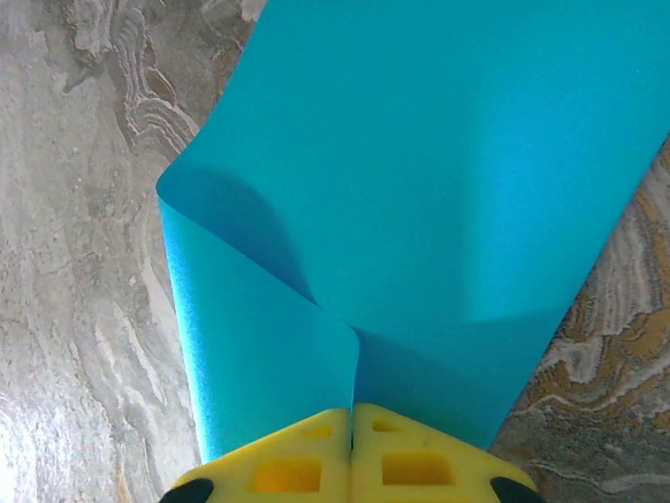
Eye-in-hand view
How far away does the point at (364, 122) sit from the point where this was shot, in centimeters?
10.1 centimeters
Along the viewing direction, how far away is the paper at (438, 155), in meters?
0.093 meters
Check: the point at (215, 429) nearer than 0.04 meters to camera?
nope
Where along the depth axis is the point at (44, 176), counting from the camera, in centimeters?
15.1 centimeters
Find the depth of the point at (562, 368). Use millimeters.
81 millimeters
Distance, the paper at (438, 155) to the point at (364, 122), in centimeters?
1.9 centimeters
